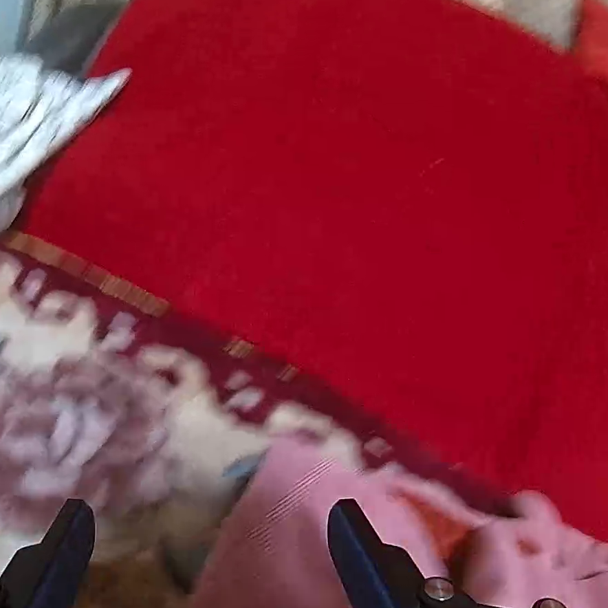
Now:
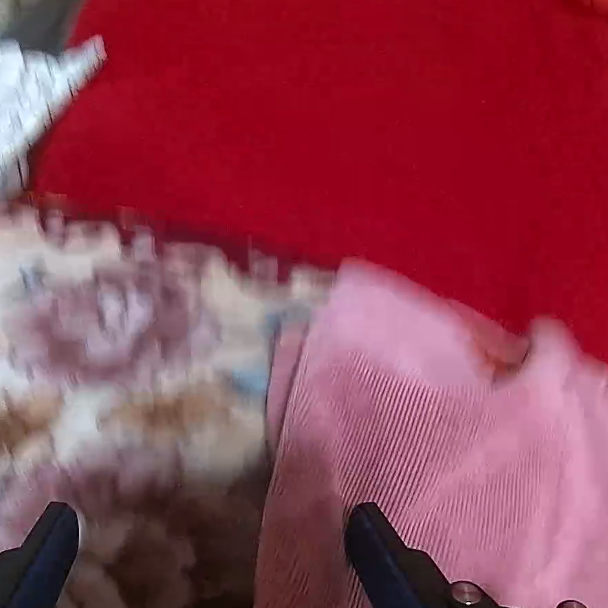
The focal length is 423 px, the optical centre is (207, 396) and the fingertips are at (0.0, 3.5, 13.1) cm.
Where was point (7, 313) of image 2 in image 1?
out of view
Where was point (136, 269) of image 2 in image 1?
[102, 371]
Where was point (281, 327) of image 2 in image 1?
[242, 492]
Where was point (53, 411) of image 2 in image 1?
out of view
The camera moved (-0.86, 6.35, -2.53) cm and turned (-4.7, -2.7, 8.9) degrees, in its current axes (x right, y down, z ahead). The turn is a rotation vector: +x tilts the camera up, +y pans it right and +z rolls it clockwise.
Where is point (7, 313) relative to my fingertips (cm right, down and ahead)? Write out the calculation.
Same point in image 1: out of view, so can't triangulate
Estimated depth ≈ 25.6 cm
Right of the camera ≈ -13.4 cm
Down from the camera ≈ -5.6 cm
Offset = (right, down, depth) - fingertips = (-13.4, -5.6, 25.6) - (0.0, 3.5, 13.1) = (-13.4, -9.1, 12.5) cm
Between the fingers? no
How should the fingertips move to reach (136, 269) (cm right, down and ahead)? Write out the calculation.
Same point in image 1: (102, 371)
Lens distortion: small
Without the rotation = (102, 371) rotated by (4.7, 2.7, -8.9) degrees = (117, 352)
Shift in y = 352 - 269 = 83 px
Pixels from centre = 352 - 396 = -44 px
Depth = (focal length × move down - pixels from centre × move ahead) / shift = (423 × 6.35 - (-44) × (-2.53)) / 83 = (2686.05 - 111.32) / 83 = 2574.73 / 83 = 31.0 cm
Right of the camera ≈ -5.5 cm
Down from the camera ≈ -9.7 cm
Offset = (right, down, depth) - fingertips = (-5.5, -9.7, 31.0) - (0.0, 3.5, 13.1) = (-5.5, -13.2, 17.9) cm
Between the fingers? no
